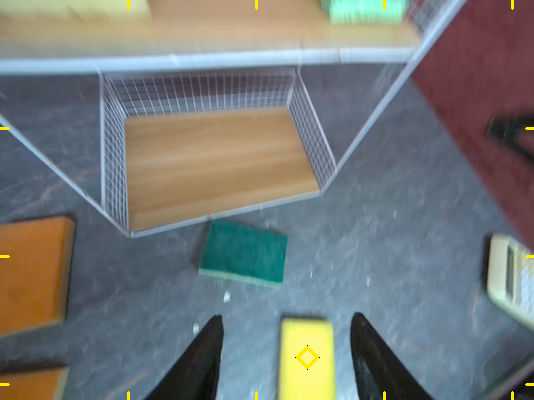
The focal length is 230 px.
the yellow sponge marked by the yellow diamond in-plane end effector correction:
right 1.1 in; down 8.0 in
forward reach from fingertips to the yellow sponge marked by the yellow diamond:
4.2 in
